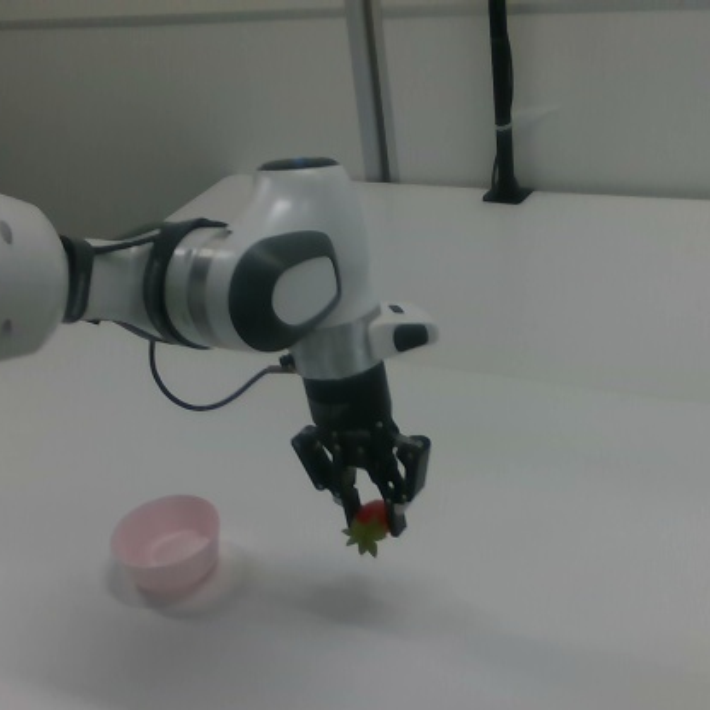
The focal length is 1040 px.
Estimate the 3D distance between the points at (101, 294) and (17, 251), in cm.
19.7
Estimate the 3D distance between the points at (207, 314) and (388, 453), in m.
0.233
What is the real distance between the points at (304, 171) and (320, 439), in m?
0.262
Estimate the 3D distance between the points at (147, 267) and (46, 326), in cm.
19.7
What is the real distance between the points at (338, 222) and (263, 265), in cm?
9.4
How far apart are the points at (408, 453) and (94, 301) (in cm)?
30.0
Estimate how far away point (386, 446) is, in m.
0.924
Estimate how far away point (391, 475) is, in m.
0.951
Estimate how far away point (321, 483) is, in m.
0.986
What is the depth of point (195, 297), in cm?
78.4
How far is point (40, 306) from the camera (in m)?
0.618
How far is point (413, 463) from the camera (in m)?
0.916
